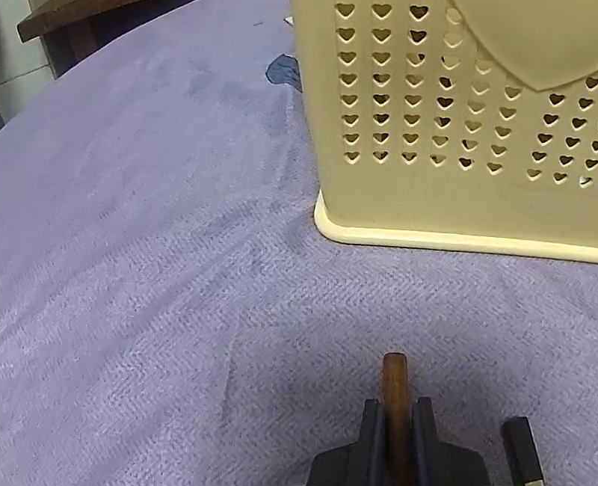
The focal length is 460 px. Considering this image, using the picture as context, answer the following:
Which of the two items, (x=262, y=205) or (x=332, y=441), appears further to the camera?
(x=262, y=205)

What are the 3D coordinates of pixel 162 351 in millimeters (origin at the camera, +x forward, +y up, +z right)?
(147, -35, -47)

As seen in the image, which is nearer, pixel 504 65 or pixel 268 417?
pixel 504 65

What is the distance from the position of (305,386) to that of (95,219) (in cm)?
12.9

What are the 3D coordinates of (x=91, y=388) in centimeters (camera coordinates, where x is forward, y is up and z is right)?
(14.2, -4.7, -7.4)

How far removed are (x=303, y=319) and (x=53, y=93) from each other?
29.2 cm

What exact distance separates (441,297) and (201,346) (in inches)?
3.21

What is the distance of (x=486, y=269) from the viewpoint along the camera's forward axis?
5.94 inches

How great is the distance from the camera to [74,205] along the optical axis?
0.681 feet

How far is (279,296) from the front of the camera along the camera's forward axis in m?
0.155

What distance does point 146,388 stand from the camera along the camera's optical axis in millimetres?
139

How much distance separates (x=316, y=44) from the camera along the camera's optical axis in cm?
11.3

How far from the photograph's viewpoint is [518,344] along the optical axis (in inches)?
5.13

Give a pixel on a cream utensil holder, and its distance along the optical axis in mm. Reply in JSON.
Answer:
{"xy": [510, 56], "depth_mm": 99}

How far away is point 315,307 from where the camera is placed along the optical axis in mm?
150

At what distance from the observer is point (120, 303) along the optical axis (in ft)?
0.536

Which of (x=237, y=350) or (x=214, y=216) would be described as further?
(x=214, y=216)

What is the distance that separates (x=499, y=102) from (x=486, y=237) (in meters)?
0.058

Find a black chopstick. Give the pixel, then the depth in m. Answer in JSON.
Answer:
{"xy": [522, 453], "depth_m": 0.103}

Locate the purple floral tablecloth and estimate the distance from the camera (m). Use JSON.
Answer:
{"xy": [135, 242], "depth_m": 0.183}

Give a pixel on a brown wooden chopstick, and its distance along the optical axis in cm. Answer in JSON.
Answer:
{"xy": [395, 384], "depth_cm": 12.5}
